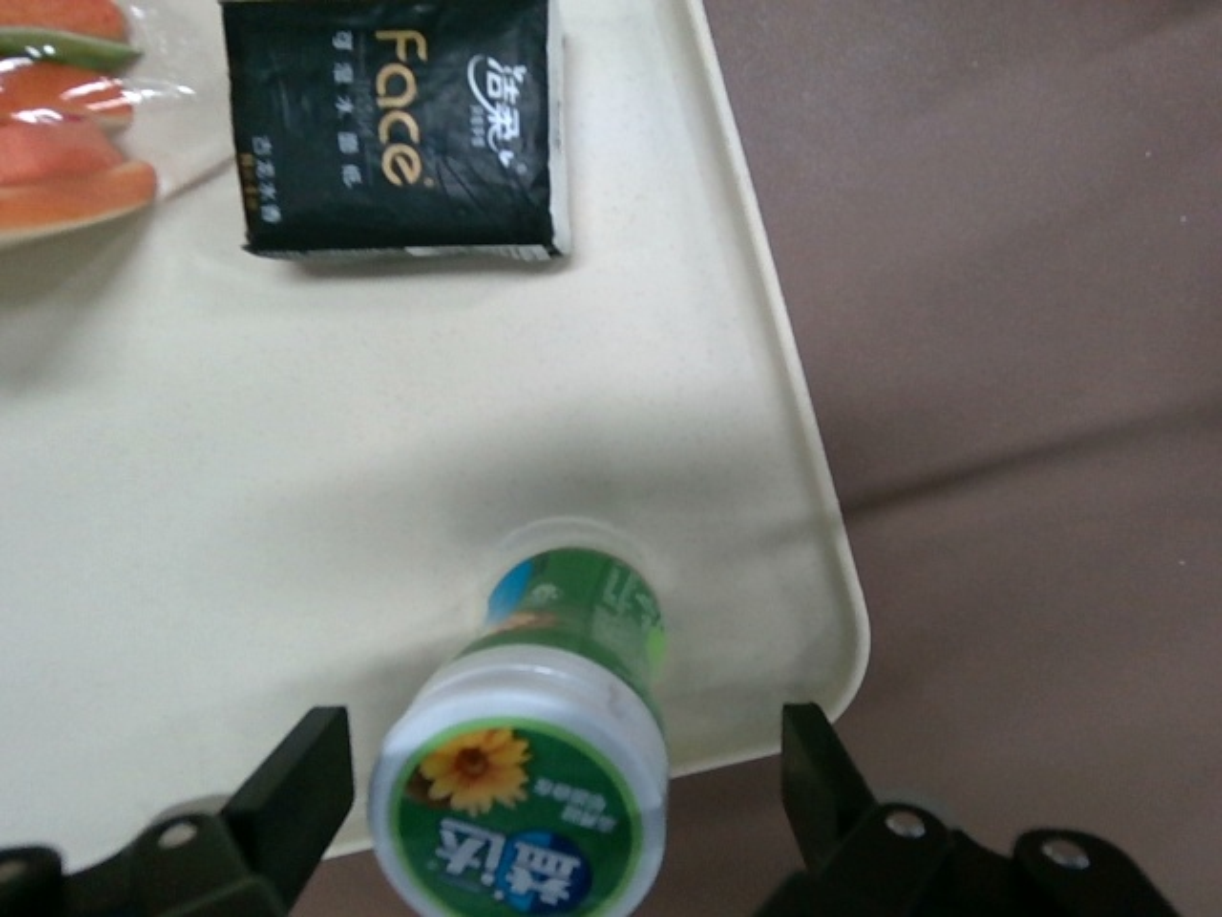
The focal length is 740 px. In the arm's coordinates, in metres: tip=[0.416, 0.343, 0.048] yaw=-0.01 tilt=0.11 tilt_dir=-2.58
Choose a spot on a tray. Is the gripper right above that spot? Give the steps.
Tray: at (273, 467)
Spot straight below the gripper: (573, 712)
Error right in the picture ~ -0.092 m
Error up in the picture ~ 0.043 m
Picture right, in the arm's axes = (cos(yaw), sin(yaw)) = (cos(-0.01), sin(-0.01)) = (1.000, -0.010)
Picture up, in the arm's axes = (-sin(yaw), cos(yaw)) = (0.010, 1.000)
Move = error right * picture right + error up * picture up = -0.092 * (1.000, -0.010) + 0.043 * (0.010, 1.000) = (-0.092, 0.044) m
New position = tip + move = (0.416, 0.343) + (-0.092, 0.044) = (0.324, 0.387) m
Distance to move = sqrt((-0.092)**2 + 0.044**2) = 0.102 m
Lined up (within 0.02 m)? 0.102 >= 0.02, so no
